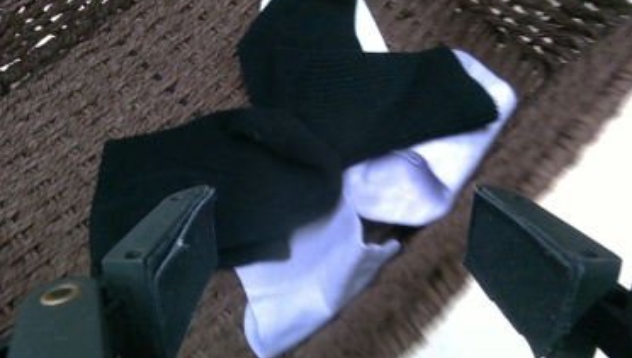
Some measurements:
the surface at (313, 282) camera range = 20.3 centimeters
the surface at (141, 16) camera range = 24.7 centimeters
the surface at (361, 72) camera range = 22.1 centimeters
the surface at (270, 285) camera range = 21.0 centimeters
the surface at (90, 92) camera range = 23.4 centimeters
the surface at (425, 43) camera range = 25.9 centimeters
